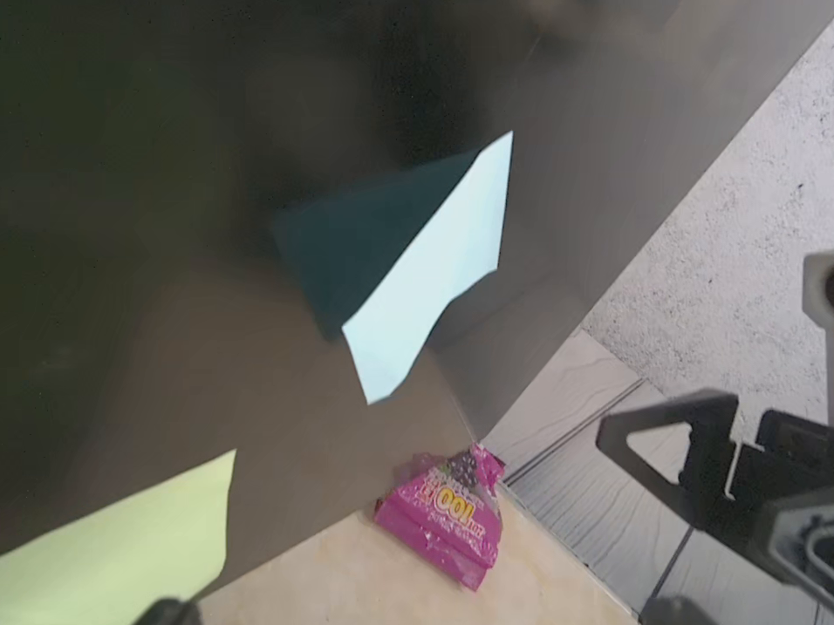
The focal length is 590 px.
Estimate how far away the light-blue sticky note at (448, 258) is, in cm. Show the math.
True span ≈ 7.7 cm
Endpoints: (359, 373), (507, 184)
Apparent span = sqrt((507 - 359)^2 + (373 - 184)^2) = 240 px
Distance = focal length * true span / apparent span = 590 * 7.7 / 240 = 18.9 cm
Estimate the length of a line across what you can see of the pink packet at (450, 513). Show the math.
True span ≈ 13.5 cm
Endpoints: (420, 553), (494, 456)
Apparent span = sqrt((494 - 420)^2 + (553 - 456)^2) = 122 px
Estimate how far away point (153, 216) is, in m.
0.112
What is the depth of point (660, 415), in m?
0.281
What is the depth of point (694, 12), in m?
0.199
